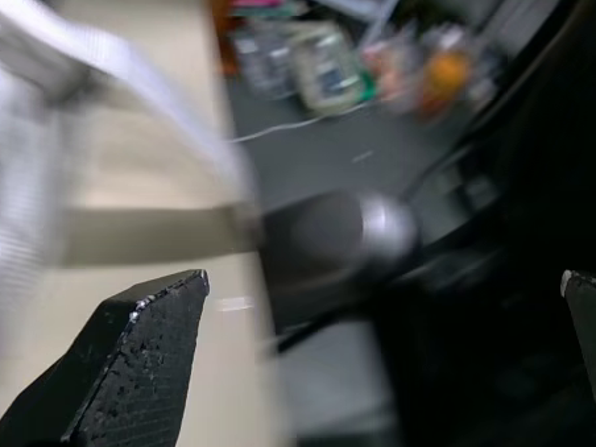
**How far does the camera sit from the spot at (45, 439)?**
approximately 5.7 cm

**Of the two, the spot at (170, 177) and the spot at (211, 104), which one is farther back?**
the spot at (211, 104)

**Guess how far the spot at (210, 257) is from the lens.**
approximately 19.8 cm

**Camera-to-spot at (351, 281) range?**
approximately 39.2 cm

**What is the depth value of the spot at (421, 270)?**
approximately 36.9 cm

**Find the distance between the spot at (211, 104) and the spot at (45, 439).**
approximately 20.8 cm

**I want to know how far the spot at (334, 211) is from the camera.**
approximately 40.0 cm

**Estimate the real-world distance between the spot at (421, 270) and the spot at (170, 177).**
approximately 21.6 cm

